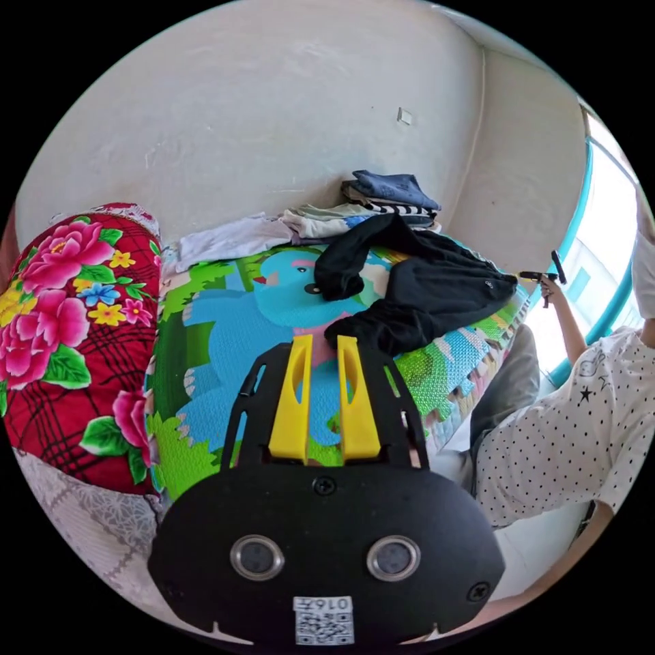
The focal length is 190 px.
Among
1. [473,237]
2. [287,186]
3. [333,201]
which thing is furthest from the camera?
[473,237]

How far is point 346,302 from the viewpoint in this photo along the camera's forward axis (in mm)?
400

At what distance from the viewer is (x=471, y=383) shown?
0.953 feet

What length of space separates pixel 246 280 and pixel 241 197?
0.473 meters

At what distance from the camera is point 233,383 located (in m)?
0.245

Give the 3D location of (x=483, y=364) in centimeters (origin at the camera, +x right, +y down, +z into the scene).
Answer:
(31.4, 6.3, 31.5)

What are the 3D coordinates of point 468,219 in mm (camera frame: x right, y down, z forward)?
(1203, -996, 1226)

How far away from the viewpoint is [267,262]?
1.603 feet

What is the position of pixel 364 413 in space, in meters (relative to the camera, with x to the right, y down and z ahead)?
(0.014, 0.032, 0.073)

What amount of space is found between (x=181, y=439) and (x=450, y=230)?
211.3 centimetres

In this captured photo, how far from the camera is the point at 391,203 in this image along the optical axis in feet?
2.073

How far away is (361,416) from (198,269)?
572 millimetres

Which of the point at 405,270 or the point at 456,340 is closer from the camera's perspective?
the point at 456,340

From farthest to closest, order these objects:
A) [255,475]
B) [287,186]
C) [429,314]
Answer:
[287,186] > [429,314] > [255,475]

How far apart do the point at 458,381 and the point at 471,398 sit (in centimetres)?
5.8

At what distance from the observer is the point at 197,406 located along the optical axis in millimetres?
210

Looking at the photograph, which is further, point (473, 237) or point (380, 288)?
point (473, 237)

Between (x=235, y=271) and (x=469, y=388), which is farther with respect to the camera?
(x=235, y=271)

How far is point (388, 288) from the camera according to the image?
0.440 m

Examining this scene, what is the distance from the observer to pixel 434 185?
100.0cm

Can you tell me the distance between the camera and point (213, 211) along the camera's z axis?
22.71 inches

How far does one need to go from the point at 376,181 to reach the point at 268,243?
1.699 ft

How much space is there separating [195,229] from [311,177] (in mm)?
535
